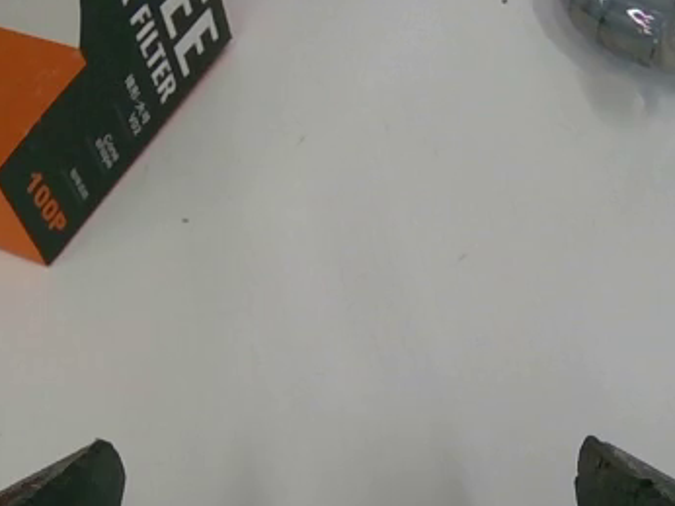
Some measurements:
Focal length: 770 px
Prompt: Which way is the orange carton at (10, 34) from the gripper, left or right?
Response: left

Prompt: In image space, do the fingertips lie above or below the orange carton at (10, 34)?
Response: below

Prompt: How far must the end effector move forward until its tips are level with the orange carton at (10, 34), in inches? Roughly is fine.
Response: 5

